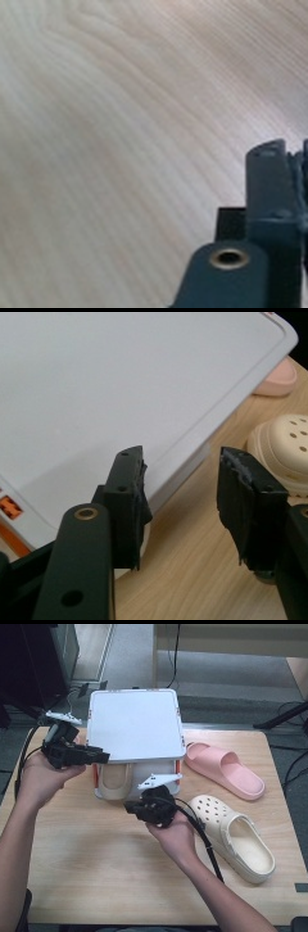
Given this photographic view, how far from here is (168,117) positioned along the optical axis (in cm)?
26.2

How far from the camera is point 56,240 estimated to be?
0.24m

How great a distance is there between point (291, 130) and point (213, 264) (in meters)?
0.17

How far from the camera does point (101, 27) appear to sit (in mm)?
330

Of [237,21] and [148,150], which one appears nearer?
[148,150]

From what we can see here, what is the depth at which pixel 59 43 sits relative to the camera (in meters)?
0.34

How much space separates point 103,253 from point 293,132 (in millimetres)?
104

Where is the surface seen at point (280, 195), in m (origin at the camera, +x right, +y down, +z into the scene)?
(0.022, 0.007, 0.083)

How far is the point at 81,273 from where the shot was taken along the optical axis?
22.7 cm

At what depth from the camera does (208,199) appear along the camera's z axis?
0.22 meters

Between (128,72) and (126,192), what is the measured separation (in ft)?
0.28

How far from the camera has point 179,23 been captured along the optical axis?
0.30 m

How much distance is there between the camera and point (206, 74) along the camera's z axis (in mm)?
269

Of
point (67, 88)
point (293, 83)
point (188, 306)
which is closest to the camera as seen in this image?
point (188, 306)

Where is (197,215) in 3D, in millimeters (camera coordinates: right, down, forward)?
(20, 28, 220)

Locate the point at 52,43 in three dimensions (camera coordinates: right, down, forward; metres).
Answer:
(-0.064, -0.073, 0.340)

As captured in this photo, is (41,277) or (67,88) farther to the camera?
(67,88)

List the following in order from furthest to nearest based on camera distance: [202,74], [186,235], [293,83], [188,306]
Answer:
1. [202,74]
2. [293,83]
3. [186,235]
4. [188,306]

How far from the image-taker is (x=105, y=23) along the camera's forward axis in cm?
33.2

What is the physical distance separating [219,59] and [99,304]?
0.473 feet

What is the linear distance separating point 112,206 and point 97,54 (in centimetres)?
11.5

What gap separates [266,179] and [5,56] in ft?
0.96

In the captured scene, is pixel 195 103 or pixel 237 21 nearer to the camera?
pixel 195 103
